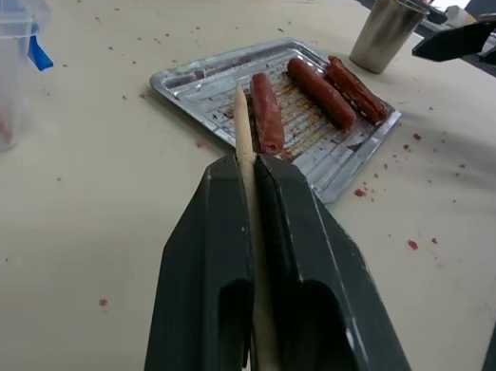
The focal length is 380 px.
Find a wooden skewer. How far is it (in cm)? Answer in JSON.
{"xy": [263, 324], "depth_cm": 6.6}
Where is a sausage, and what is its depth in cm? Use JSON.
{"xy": [318, 88], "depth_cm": 31.7}
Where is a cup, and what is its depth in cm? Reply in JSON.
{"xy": [394, 20], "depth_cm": 43.7}
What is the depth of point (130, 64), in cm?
27.2
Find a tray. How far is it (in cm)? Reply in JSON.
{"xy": [329, 155], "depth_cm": 26.2}
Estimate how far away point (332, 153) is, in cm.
26.6
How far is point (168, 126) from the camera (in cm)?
22.8
